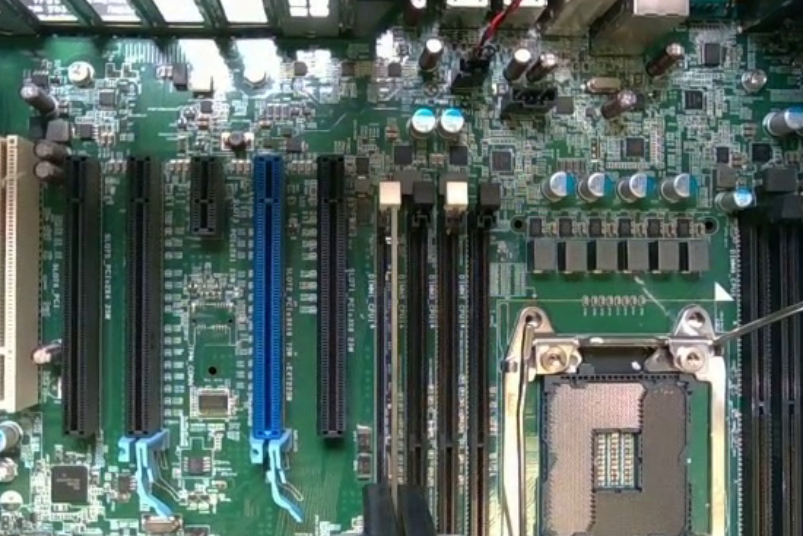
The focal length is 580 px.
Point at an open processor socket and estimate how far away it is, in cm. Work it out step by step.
Pixel: (612, 459)
Edges: (503, 450), (726, 448)
Apparent span = √((726 − 503)² + (450 − 448)²) = 223 px
Real span ≈ 7.7 cm
Distance from the camera = focal length × real span / apparent span = 580 × 7.7 / 223 = 20.0 cm
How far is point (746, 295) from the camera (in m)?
0.195
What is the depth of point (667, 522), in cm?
19.2
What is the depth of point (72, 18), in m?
0.183
